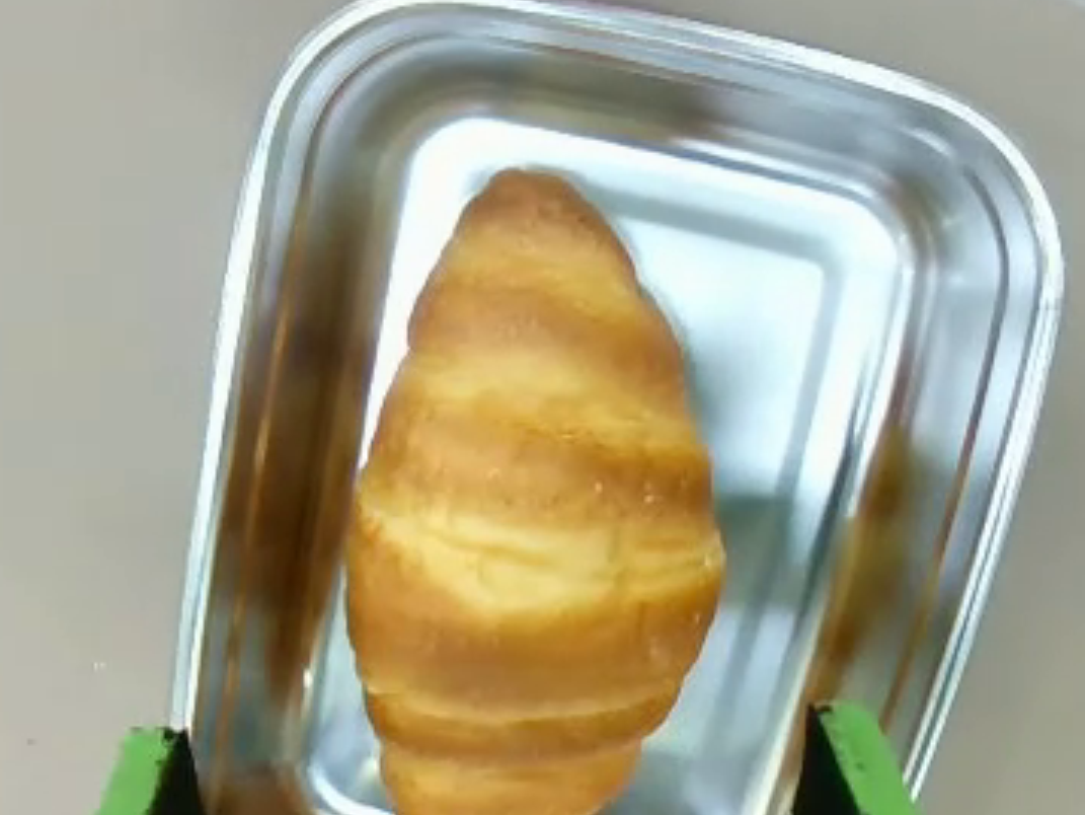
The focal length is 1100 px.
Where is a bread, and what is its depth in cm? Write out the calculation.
Pixel: (533, 542)
Opposite edges: (357, 496), (713, 611)
Span in the image = sqrt((713 - 357)^2 + (611 - 496)^2) = 374 px
True span: about 6.5 cm
Depth = focal length * true span / span in the image = 1100 * 6.5 / 374 = 19.1 cm
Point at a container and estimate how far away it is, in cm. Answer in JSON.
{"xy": [843, 238], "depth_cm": 20.1}
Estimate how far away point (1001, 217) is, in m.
0.155
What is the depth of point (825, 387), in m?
0.210
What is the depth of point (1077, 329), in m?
0.201
